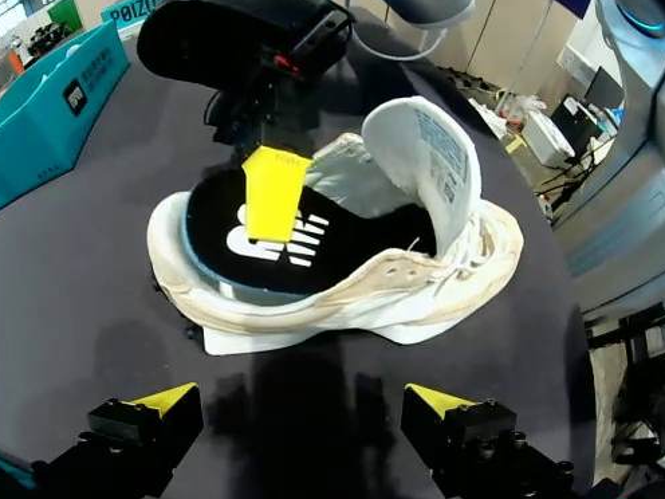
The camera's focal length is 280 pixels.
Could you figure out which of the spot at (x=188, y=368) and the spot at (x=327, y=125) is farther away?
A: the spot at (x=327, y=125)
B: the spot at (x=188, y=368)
A
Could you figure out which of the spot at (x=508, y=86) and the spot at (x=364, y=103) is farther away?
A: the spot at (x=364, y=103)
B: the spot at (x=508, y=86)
B
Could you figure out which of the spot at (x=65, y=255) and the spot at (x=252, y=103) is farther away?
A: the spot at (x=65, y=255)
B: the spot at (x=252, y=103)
A
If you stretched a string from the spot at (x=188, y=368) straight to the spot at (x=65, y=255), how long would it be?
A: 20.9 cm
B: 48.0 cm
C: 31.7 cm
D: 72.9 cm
A
